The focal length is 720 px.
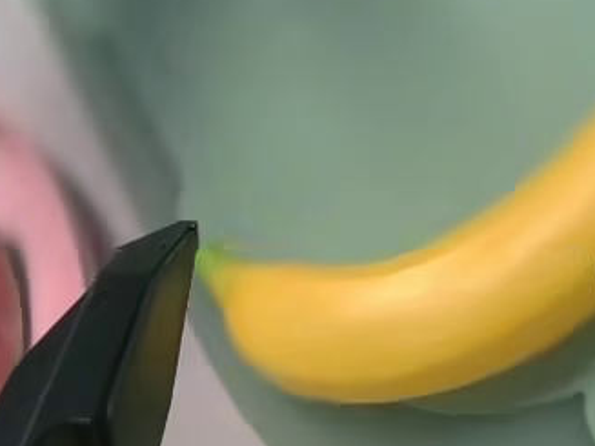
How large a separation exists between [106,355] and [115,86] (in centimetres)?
19.4

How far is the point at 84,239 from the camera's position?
0.264 meters

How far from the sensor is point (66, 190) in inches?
10.68

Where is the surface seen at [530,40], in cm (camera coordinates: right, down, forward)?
(6.7, -5.2, 20.3)

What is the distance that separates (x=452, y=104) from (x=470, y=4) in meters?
0.031

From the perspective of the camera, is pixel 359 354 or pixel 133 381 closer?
pixel 133 381

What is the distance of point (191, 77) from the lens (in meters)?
0.253

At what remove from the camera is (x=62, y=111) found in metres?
0.276

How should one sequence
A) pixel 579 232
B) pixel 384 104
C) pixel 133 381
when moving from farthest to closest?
pixel 384 104, pixel 579 232, pixel 133 381

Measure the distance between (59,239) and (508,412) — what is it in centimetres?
16.7

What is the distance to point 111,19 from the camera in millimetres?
270

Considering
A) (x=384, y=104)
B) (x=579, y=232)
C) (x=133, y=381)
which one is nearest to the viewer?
(x=133, y=381)

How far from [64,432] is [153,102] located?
19.2cm

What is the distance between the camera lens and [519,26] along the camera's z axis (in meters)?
0.205

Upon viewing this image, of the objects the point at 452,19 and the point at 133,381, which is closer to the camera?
the point at 133,381

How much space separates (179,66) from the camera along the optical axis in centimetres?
25.5

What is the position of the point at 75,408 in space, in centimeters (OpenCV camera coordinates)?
(-2.5, 2.1, 8.1)

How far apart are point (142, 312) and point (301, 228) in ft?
0.439

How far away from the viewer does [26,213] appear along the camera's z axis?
0.897 ft

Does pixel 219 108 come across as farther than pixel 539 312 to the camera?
Yes

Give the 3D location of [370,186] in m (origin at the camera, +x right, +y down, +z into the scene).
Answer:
(0.022, -0.011, 0.220)

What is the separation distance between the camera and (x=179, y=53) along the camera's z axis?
25.6cm

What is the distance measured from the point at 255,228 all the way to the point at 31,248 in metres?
0.091
